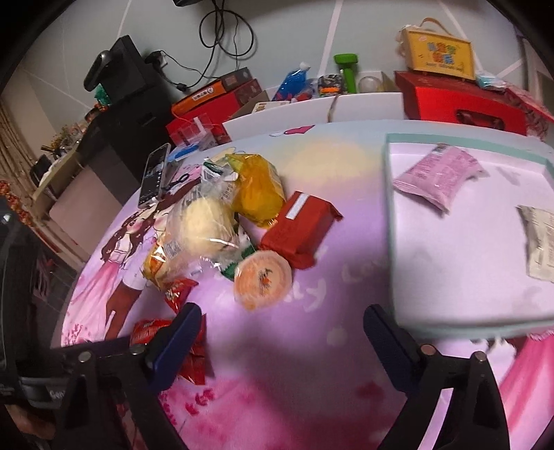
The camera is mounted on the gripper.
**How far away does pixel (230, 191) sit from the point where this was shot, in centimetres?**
21.6 centimetres

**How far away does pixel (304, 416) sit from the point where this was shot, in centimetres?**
10.4 centimetres

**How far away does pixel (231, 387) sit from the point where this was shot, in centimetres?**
13.1 centimetres

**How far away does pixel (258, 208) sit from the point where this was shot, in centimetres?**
20.2 centimetres

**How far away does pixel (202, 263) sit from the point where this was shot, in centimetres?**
16.9 centimetres

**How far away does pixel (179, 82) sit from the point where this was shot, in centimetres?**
61.8 centimetres

